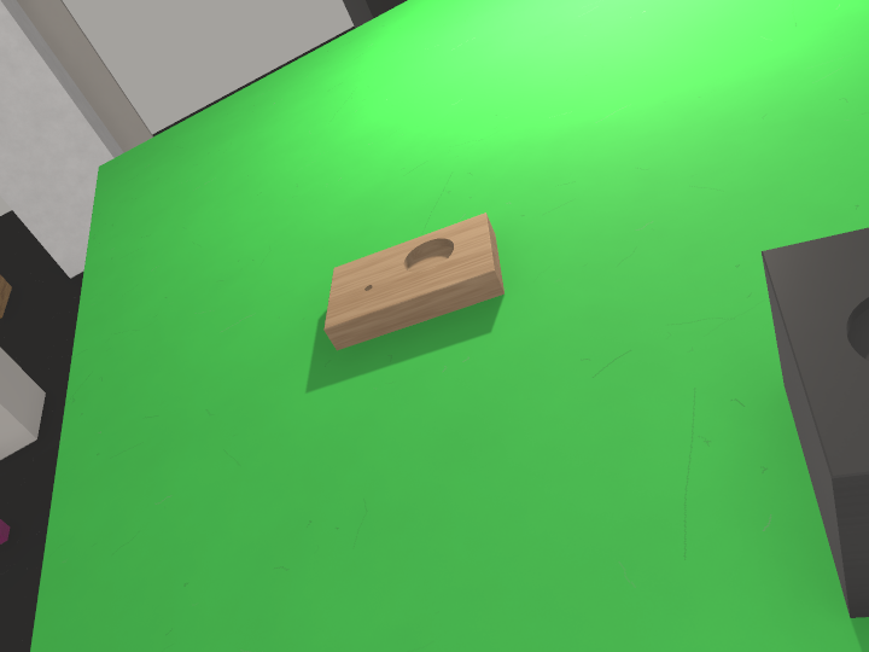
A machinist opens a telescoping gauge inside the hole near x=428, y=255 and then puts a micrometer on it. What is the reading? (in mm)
About 35 mm
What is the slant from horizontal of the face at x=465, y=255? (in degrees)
About 0°
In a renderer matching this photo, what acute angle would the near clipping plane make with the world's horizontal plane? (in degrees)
About 56°
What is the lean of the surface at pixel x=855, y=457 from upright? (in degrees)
About 90°
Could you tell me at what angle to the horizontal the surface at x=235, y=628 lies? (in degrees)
About 0°
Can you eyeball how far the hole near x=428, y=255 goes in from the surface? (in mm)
About 6 mm
